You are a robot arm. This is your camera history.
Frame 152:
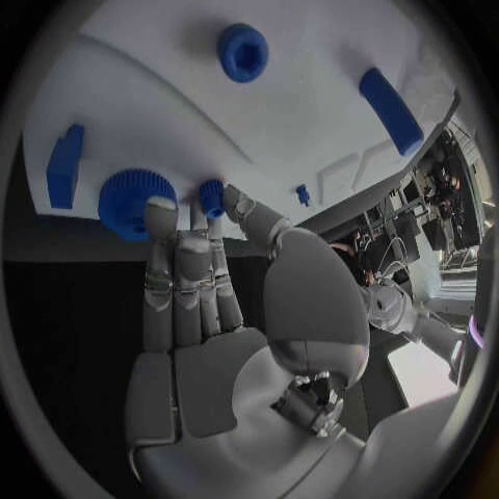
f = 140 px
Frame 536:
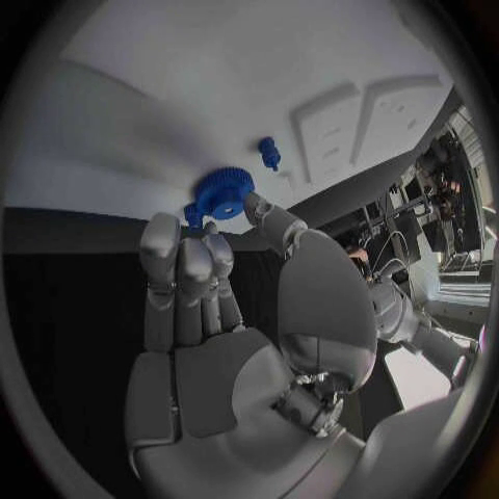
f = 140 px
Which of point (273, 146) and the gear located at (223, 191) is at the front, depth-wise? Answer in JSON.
{"value": "point (273, 146)"}
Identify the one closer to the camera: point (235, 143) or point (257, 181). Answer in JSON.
{"value": "point (235, 143)"}
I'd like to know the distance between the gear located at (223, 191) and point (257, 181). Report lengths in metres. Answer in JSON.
{"value_m": 0.045}
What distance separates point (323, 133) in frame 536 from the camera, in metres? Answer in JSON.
{"value_m": 0.088}
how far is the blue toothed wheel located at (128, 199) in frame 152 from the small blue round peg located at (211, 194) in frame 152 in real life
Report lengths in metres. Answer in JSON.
{"value_m": 0.061}
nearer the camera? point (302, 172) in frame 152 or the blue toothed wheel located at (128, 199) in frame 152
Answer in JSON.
{"value": "blue toothed wheel located at (128, 199) in frame 152"}
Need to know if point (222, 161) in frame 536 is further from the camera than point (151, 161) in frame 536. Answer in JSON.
{"value": true}
